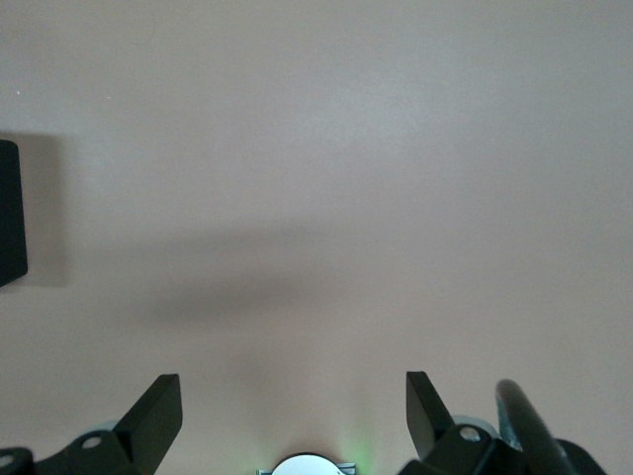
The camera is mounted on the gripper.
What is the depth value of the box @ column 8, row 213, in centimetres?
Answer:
I'd say 60.5 centimetres.
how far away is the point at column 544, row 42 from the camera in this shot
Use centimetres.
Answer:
Around 57.8 centimetres.
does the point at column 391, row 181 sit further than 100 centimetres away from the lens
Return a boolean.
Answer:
false
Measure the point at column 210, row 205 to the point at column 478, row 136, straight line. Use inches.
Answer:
Around 17.6 inches.
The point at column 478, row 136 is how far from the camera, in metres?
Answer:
The camera is 0.607 metres from the point at column 478, row 136.
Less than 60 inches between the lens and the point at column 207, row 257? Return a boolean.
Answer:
true
